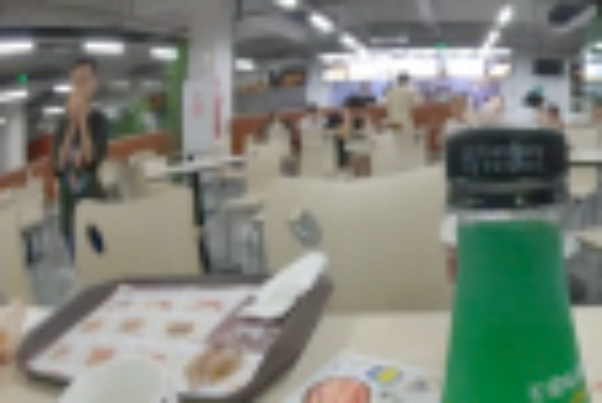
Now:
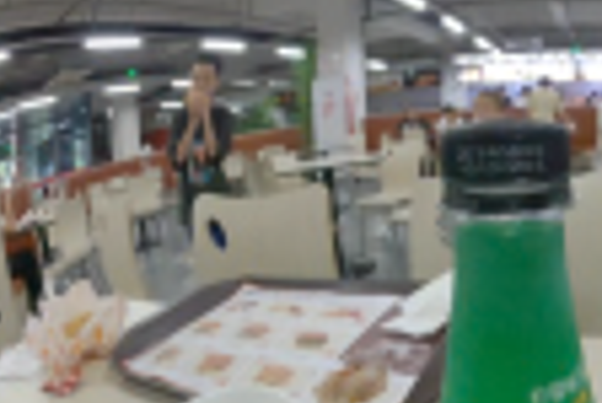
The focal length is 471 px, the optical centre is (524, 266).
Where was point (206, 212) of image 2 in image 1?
[86, 217]
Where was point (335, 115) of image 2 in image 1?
[204, 117]
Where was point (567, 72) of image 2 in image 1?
[431, 68]
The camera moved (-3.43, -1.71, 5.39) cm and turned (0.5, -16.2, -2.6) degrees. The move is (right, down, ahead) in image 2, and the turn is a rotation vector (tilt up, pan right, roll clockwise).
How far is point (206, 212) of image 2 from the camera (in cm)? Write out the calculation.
In image 1: (86, 217)
Lens distortion: too large to triangulate
Depth by eye ≈ 76.0 cm
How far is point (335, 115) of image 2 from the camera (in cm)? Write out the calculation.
In image 1: (204, 117)
Lens distortion: too large to triangulate
Depth by eye ≈ 590.3 cm
